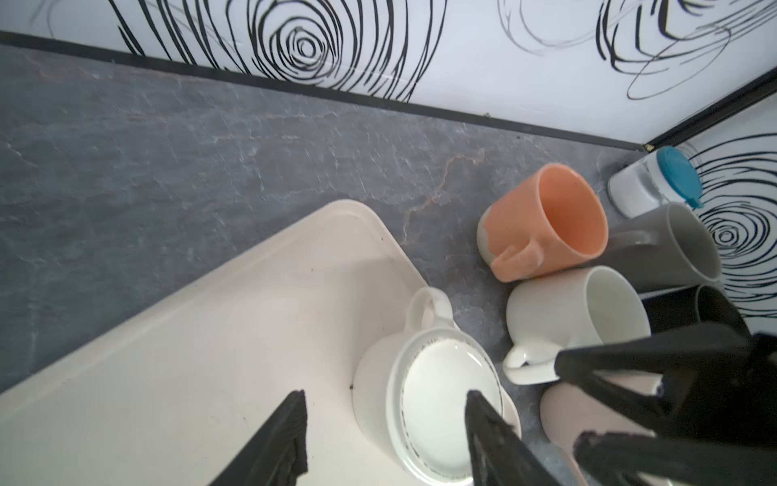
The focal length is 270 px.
If the robot picked up the orange mug and carried it over to the tray at (147, 409), would it move up or down in the image?
Down

Measured against the tray at (147, 409), does the orange mug sit left or right in the frame?
Right

